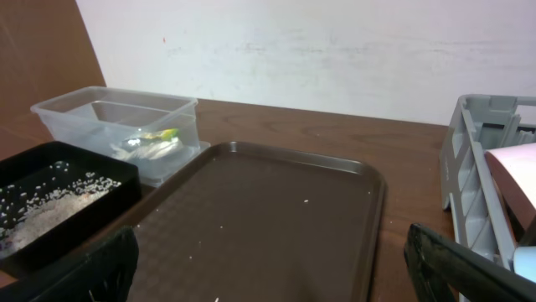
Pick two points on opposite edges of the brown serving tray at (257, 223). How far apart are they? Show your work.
True size ≈ 32.5 cm
Opposite edges: (116, 222), (378, 222)
Apparent size = 378 - 116 = 262 px
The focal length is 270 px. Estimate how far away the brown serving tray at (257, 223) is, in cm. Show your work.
Depth = focal length · true size / apparent size = 270 · 32.5 / 262 = 33.5 cm
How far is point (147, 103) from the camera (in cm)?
53.1
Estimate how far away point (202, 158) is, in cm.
47.1
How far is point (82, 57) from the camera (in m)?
0.893
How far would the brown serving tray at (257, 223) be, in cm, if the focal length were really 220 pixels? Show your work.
Depth = focal length · true size / apparent size = 220 · 32.5 / 262 = 27.3 cm
